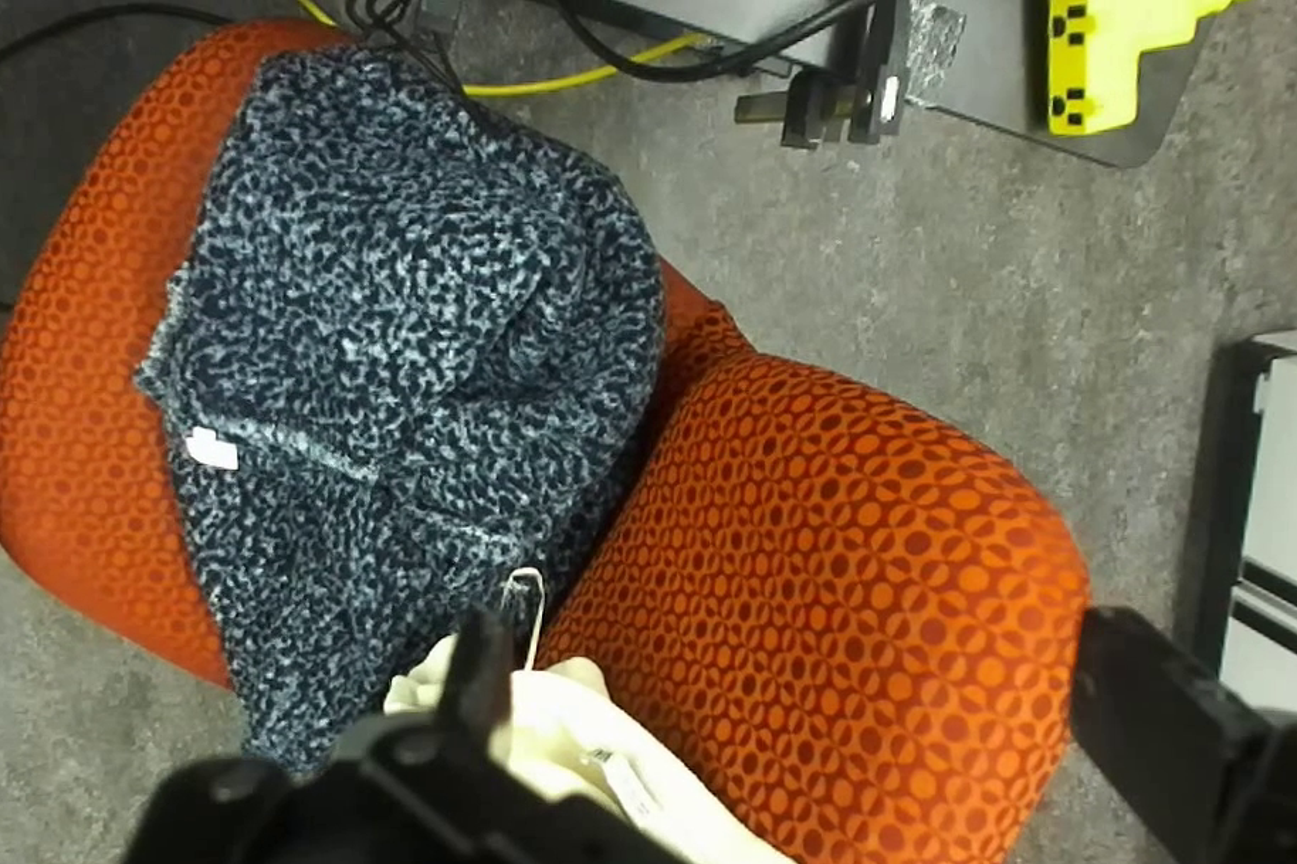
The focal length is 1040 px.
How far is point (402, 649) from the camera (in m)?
0.750
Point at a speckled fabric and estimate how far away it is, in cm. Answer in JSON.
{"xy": [427, 297], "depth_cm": 67.4}
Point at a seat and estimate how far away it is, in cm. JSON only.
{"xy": [73, 403], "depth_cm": 80.5}
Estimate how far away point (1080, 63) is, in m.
0.584
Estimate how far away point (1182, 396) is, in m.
1.500
